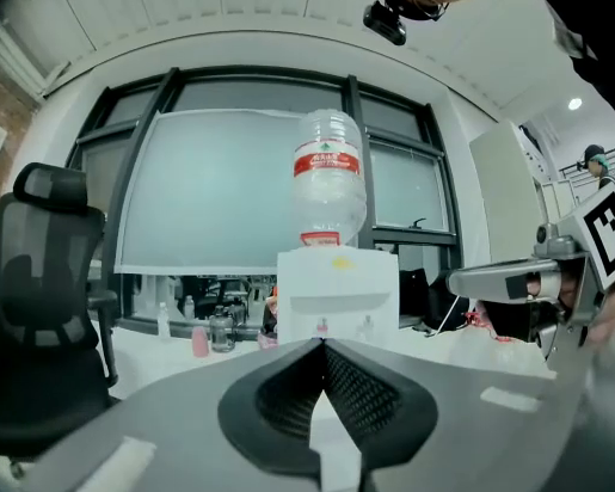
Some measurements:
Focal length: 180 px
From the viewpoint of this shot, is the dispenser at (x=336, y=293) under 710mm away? Yep
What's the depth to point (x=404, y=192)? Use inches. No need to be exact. The camera is 50in from point (x=404, y=192).
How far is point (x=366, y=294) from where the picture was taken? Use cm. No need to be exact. I'd say 38cm.
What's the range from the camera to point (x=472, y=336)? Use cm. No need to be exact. Close to 68cm.
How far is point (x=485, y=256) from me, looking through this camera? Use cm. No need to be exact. Around 94cm.
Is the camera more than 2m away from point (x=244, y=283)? Nope
